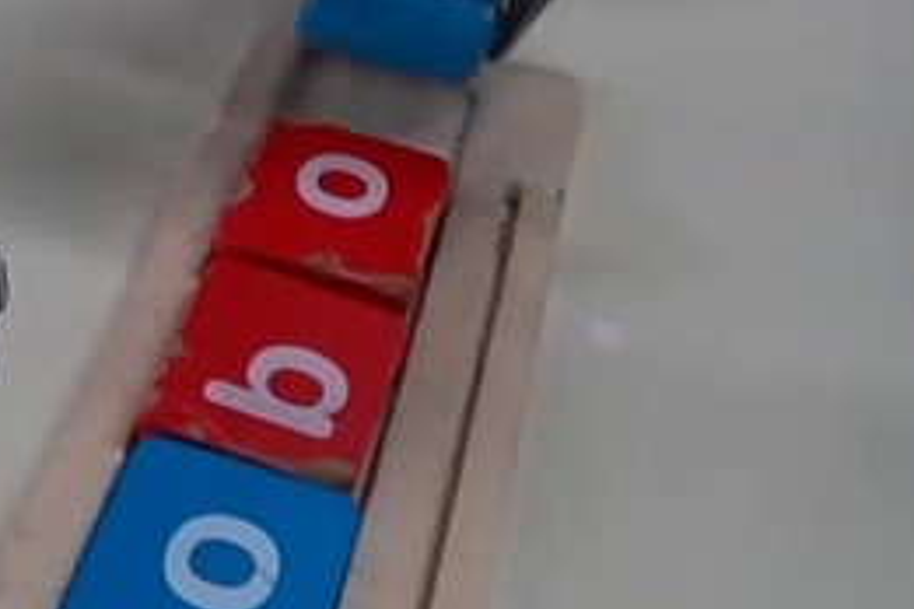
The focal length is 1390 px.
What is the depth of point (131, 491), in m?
0.176
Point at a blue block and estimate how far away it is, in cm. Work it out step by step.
Pixel: (215, 572)
Endpoints: (93, 535), (334, 607)
Size in the image = √((334 − 93)² + (607 − 535)²) = 252 px
True size ≈ 3.1 cm
Distance = focal length × true size ÷ size in the image = 1390 × 3.1 ÷ 252 = 17.1 cm
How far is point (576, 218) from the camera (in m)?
0.232
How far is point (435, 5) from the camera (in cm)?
23.1
